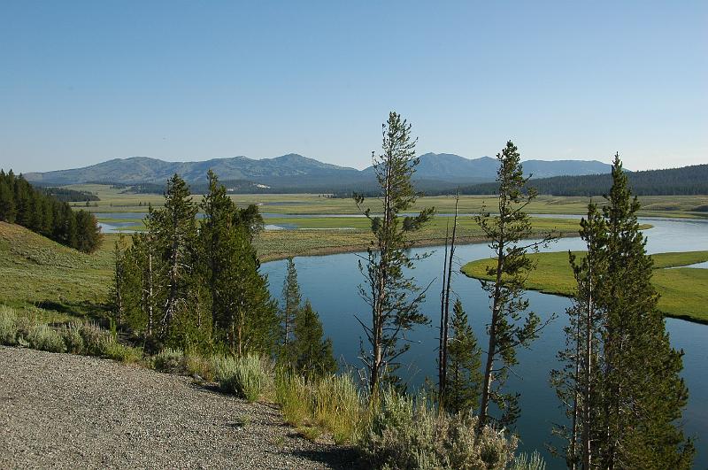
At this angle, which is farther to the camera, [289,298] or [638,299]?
[289,298]

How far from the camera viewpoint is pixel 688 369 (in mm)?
34188

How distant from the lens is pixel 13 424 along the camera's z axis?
25.2 feet

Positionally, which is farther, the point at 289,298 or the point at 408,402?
the point at 289,298

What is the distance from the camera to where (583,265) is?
17906mm

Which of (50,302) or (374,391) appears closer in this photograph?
(374,391)

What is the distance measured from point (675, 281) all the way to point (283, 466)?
70.3m

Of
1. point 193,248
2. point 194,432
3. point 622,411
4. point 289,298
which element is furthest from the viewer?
point 289,298

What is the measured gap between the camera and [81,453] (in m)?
6.99

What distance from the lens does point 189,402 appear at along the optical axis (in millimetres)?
9625

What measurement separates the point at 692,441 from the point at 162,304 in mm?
32116

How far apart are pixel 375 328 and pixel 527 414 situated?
1252 cm

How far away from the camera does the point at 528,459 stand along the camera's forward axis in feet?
79.5

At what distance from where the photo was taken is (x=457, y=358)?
26875mm

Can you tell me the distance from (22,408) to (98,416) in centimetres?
131

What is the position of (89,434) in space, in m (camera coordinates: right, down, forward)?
(-4.11, 3.10, 7.66)

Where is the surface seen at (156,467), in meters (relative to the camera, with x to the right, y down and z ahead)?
(-2.71, 3.19, 6.75)

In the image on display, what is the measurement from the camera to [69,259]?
70.4m

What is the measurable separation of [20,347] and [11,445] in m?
7.42

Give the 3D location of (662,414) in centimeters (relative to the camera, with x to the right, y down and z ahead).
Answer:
(1268, 739, 2027)

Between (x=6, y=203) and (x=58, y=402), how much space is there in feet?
282

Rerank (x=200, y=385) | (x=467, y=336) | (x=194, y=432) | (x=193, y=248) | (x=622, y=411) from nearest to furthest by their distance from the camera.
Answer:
(x=194, y=432)
(x=200, y=385)
(x=622, y=411)
(x=467, y=336)
(x=193, y=248)

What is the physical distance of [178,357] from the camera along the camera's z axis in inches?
507
